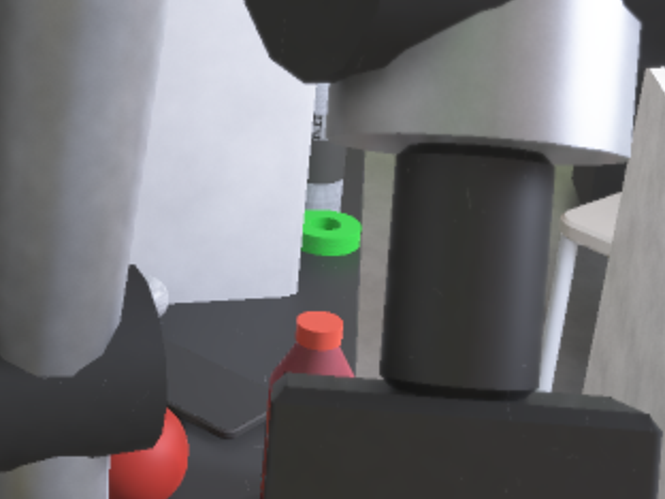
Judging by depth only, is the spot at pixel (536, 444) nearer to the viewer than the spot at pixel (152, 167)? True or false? true
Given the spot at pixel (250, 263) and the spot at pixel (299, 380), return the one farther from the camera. the spot at pixel (250, 263)
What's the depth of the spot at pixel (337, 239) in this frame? approximately 131.4 cm
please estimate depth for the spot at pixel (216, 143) approximately 114.3 cm
